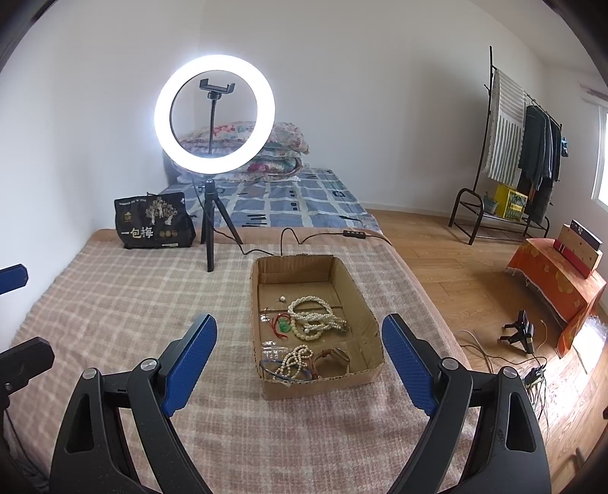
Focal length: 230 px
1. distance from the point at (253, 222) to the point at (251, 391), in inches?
22.8 inches
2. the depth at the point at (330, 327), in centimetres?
37.1 centimetres
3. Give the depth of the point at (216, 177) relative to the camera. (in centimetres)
115.2 centimetres
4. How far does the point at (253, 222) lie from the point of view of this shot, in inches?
30.1 inches
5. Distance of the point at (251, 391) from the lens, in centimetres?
27.3 centimetres
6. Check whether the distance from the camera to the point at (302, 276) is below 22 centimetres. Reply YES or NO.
NO
